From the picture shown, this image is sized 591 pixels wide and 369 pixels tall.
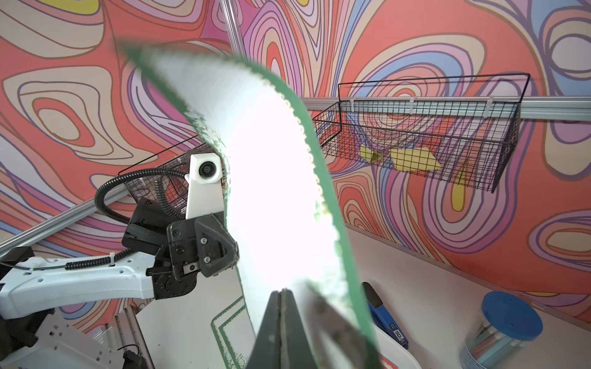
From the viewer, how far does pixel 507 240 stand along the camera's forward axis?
0.53 m

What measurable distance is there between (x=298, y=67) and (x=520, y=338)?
0.76 m

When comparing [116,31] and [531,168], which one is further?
[116,31]

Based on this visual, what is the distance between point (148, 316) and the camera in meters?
0.69

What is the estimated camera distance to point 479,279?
0.59 m

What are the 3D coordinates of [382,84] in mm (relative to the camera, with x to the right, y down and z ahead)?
(255, -245, 542)

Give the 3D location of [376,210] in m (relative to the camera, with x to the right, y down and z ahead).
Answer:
(0.333, 0.090, 0.758)

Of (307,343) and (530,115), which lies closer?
(307,343)

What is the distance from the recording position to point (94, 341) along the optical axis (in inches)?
15.73

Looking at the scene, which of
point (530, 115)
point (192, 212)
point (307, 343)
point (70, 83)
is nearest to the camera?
point (307, 343)

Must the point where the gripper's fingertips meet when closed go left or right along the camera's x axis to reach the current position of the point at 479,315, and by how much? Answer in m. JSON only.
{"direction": "right", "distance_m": 0.354}

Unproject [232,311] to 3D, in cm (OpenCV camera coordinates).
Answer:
(-16.6, 37.2, 64.5)

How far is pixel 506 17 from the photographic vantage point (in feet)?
1.20

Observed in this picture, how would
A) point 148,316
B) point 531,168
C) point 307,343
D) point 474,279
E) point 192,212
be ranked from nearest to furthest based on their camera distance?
1. point 307,343
2. point 192,212
3. point 531,168
4. point 474,279
5. point 148,316

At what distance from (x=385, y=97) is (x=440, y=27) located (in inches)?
6.13

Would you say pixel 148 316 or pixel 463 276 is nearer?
pixel 463 276

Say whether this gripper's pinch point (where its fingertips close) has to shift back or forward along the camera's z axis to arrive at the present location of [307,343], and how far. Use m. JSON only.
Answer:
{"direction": "back", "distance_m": 0.032}

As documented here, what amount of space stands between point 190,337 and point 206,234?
0.55 m

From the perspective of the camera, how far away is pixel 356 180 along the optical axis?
76.1 centimetres

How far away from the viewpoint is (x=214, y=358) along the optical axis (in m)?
0.55

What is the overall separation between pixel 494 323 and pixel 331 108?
56.7 centimetres

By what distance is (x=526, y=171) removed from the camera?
0.45 metres

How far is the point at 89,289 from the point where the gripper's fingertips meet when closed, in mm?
377

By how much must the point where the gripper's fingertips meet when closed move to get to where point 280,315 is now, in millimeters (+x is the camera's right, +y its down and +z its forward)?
(-2, -4, -17)

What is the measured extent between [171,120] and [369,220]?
2.594ft

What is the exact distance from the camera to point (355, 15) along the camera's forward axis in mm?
513

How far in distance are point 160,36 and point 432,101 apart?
76.7 centimetres
